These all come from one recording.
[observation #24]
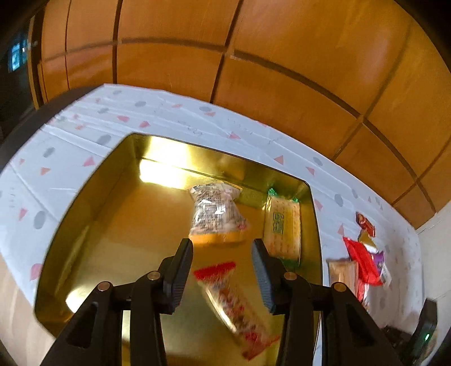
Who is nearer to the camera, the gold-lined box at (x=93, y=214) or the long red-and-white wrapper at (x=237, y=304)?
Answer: The long red-and-white wrapper.
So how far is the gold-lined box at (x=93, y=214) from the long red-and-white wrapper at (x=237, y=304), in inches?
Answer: 7.9 inches.
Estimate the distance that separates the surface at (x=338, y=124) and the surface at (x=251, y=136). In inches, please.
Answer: 10.0 inches.
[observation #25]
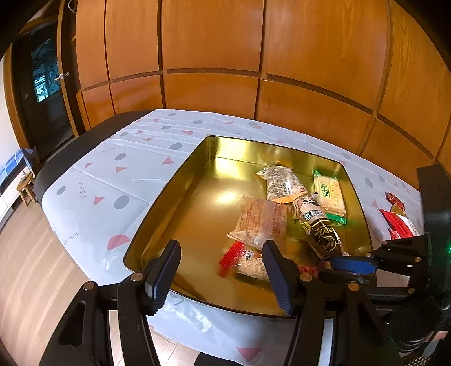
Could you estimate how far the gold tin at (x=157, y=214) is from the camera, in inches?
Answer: 8.3 inches.
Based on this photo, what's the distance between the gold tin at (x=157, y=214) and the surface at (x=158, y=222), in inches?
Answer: 0.5 inches.
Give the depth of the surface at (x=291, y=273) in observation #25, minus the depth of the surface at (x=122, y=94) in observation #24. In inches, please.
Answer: -11.5 inches.
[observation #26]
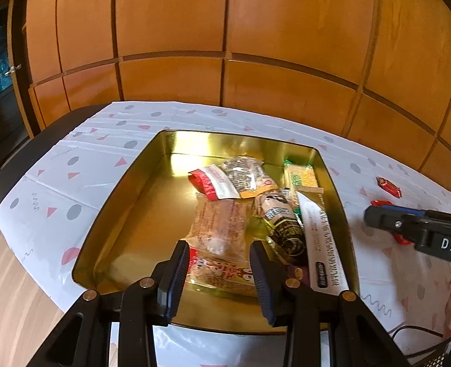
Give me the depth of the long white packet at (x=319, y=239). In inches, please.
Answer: 7.6 inches.
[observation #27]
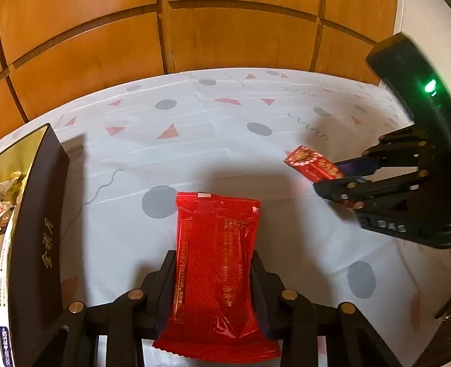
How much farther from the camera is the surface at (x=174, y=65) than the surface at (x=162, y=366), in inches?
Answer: 12.0 inches.
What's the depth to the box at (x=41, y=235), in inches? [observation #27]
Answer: 3.8 inches.
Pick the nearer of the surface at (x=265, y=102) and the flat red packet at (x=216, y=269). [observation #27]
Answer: The flat red packet at (x=216, y=269).
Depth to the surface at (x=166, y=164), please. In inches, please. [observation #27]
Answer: 7.2 inches.
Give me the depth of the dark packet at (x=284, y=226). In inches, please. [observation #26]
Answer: 8.4 inches.
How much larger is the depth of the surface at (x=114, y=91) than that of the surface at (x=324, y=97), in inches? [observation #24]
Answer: 2.4 inches.
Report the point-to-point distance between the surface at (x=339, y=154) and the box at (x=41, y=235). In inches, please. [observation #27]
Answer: 12.0 inches.
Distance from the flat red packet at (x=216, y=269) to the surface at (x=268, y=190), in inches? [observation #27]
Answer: 3.6 inches.
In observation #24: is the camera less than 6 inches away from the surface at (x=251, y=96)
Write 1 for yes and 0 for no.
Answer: 0
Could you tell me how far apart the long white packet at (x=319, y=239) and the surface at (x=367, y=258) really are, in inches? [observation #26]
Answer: 4.6 inches.
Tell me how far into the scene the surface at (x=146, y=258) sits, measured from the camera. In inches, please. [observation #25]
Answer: 7.7 inches.
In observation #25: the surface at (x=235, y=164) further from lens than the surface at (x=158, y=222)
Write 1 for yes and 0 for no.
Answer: 1
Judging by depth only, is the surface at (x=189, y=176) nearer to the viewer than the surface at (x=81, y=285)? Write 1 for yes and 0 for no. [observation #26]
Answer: 0
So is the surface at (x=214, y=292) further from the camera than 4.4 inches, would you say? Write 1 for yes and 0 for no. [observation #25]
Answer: 1
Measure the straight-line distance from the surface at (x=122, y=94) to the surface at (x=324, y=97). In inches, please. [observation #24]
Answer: 21.4 inches.
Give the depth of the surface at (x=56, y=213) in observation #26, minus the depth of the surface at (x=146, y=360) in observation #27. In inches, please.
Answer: 6.2 inches.
